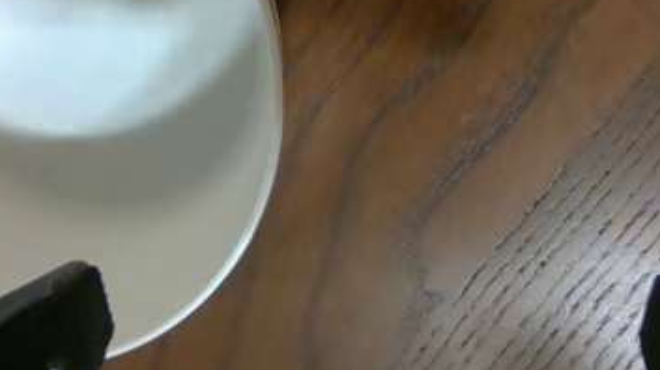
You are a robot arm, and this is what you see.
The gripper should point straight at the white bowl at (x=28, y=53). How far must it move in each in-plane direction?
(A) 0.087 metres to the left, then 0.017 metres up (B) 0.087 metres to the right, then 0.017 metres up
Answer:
A
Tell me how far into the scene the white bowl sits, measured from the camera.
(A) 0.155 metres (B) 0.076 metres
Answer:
A
